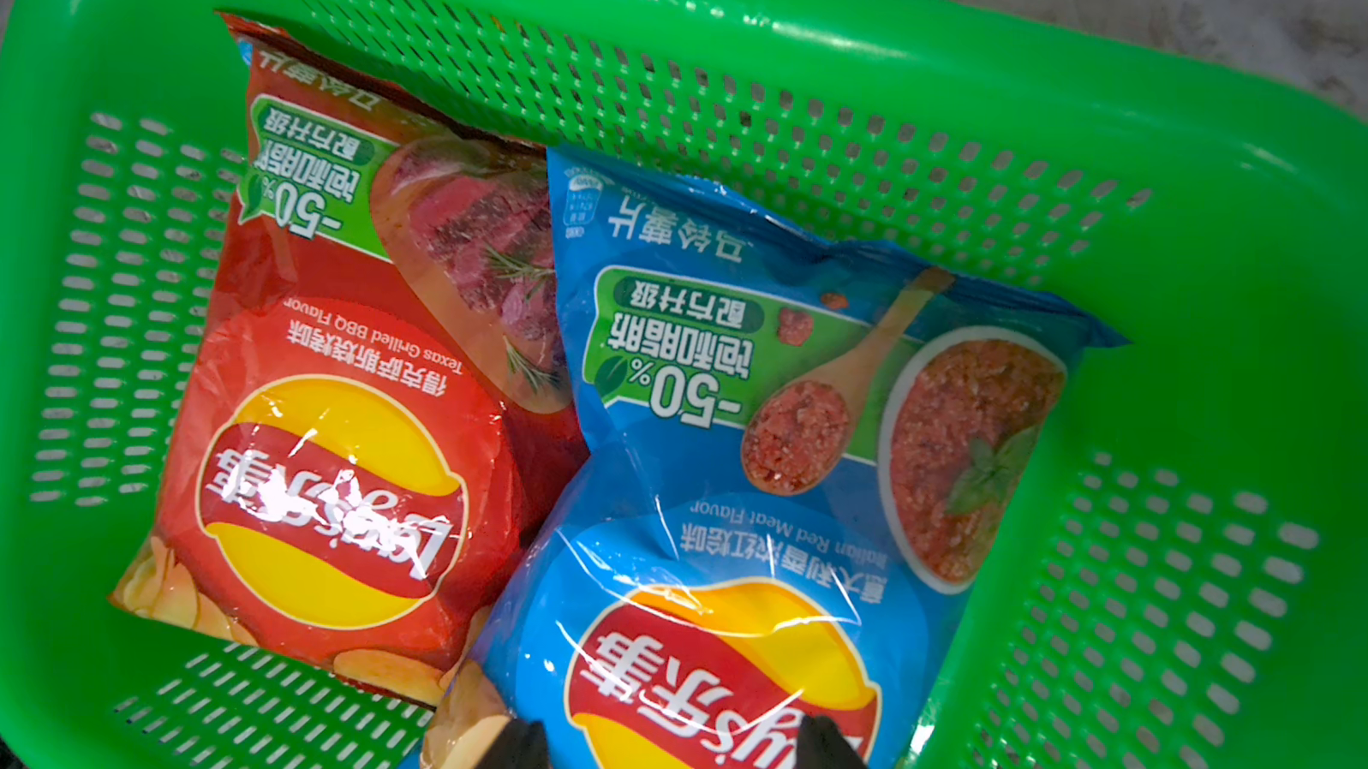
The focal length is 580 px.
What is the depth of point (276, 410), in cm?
17.5
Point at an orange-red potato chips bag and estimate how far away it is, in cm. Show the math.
Pixel: (378, 451)
Endpoints: (320, 665), (432, 111)
Apparent size = sqrt((432 - 320)^2 + (665 - 111)^2) = 565 px
True size: about 17.5 cm
Distance from the camera = focal length * true size / apparent size = 580 * 17.5 / 565 = 18.0 cm
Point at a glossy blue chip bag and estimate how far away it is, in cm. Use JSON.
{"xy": [817, 394], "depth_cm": 14.5}
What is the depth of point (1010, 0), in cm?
19.8
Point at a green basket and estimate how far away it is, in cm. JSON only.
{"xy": [1234, 583], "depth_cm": 13.2}
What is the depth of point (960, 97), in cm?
12.1
